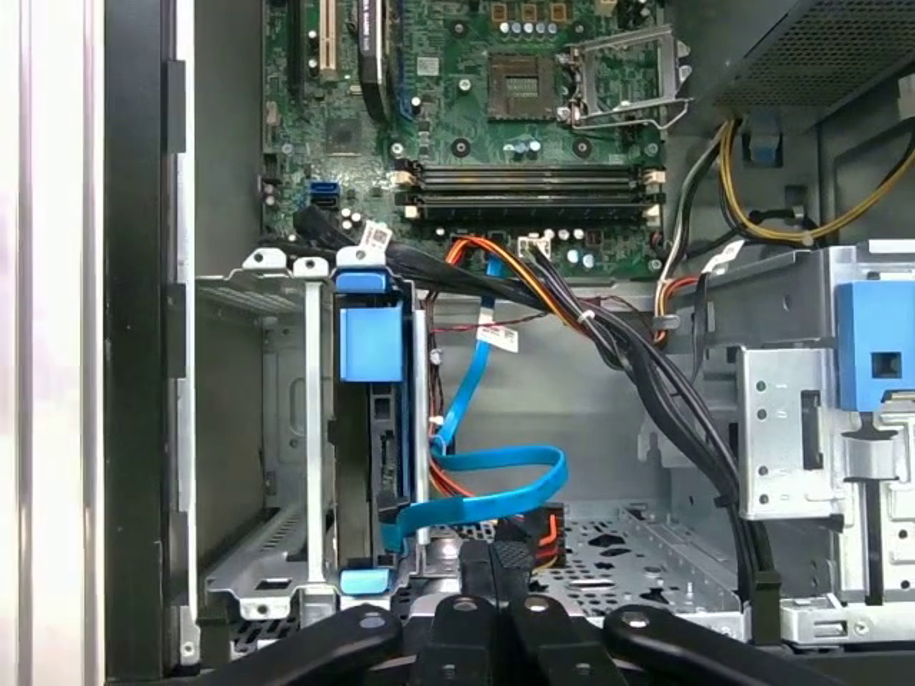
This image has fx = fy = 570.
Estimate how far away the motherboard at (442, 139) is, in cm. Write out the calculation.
Physical span ≈ 24.3 cm
Edge pixels: (265, 139), (662, 139)
Apparent span = 662 - 265 = 397 px
Depth = focal length × physical span / apparent span = 570 × 24.3 / 397 = 34.9 cm
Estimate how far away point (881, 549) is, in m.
0.201
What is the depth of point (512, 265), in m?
0.297
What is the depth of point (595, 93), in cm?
34.3
